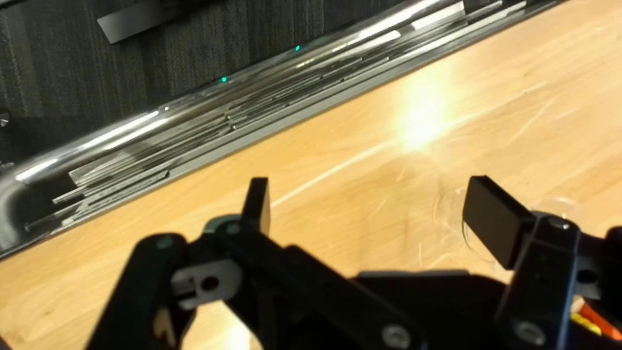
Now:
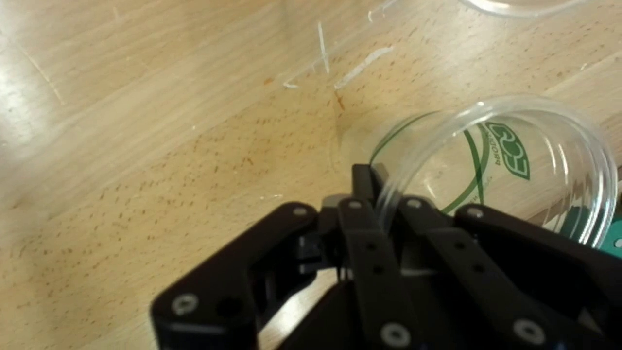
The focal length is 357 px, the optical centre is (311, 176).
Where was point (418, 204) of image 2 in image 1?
out of view
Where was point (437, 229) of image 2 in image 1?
on the gripper
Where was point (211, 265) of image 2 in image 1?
on the gripper
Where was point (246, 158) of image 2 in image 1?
hidden
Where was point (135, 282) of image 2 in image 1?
out of view
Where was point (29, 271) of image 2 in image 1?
out of view
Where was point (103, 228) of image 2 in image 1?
out of view
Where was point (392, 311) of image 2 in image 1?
on the gripper
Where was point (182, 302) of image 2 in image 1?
on the gripper
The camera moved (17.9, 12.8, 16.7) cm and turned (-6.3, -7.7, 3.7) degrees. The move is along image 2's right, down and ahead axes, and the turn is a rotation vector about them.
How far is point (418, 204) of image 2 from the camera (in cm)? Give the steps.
Match in image 1: out of view, so can't triangulate
Depth by eye ≈ 12.9 cm
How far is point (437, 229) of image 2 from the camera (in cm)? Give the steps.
Match in image 1: it moves with the camera, so can't triangulate
Depth by eye ≈ 10.7 cm
